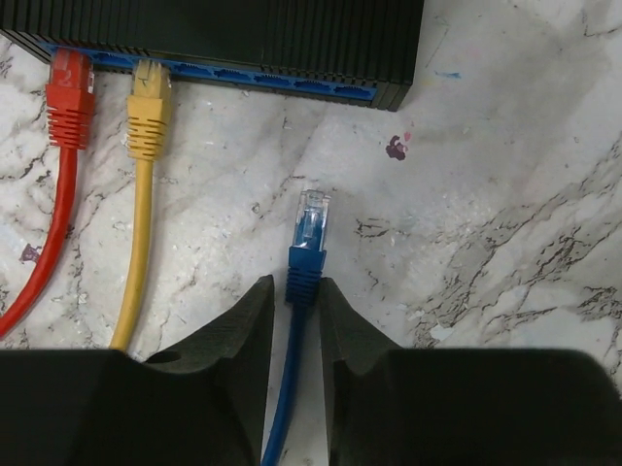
Question: The yellow plug located at (150, 99), length end to end, in centimeters? Tell me briefly.
Answer: That's around 3.4 cm.

Question: Report the depth value at the yellow plug located at (150, 99). I need it in centimeters. Tell me briefly.
Answer: Roughly 13.4 cm.

